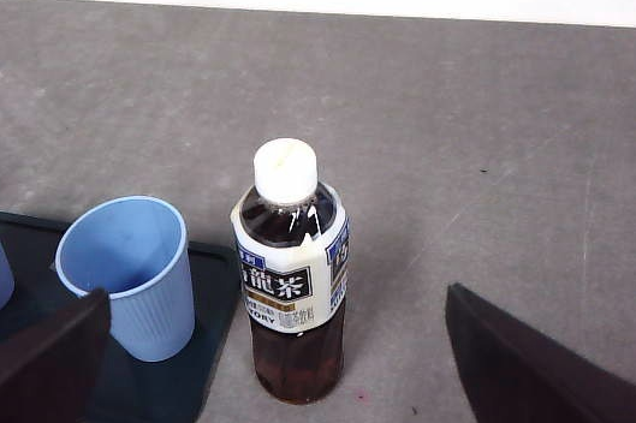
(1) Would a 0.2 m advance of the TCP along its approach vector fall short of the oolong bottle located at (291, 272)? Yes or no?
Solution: No
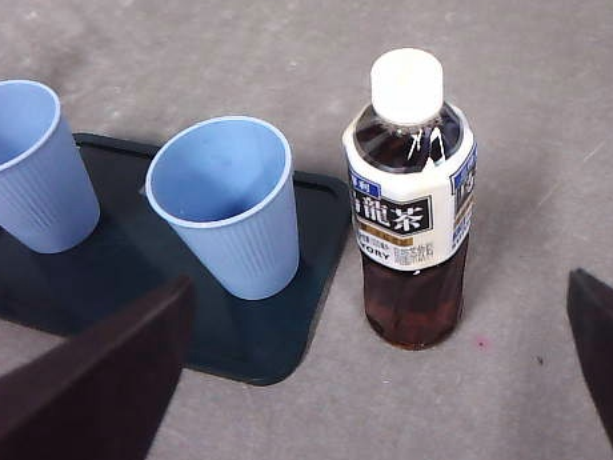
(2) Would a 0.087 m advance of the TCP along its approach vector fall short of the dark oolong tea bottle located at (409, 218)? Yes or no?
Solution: Yes
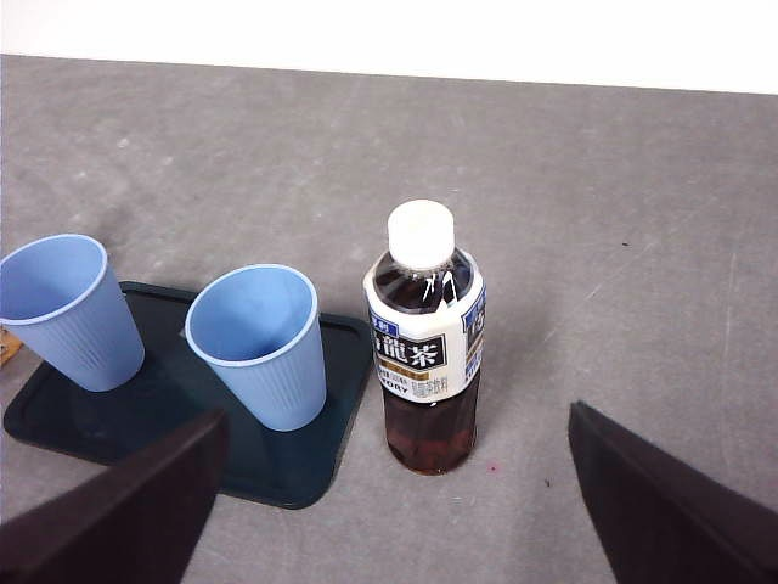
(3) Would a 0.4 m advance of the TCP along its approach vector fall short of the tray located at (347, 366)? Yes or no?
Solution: No
